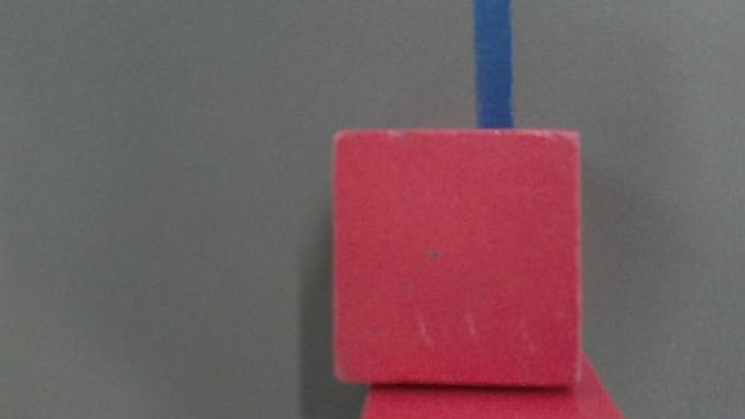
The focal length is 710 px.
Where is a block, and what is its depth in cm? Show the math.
Pixel: (456, 223)
Edges: (457, 131), (457, 384)
Span in the image = 384 - 131 = 253 px
Actual span ≈ 5.1 cm
Depth = focal length · actual span / span in the image = 710 · 5.1 / 253 = 14.3 cm
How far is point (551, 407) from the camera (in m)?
0.136
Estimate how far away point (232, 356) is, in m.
0.195
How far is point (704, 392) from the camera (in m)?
0.187
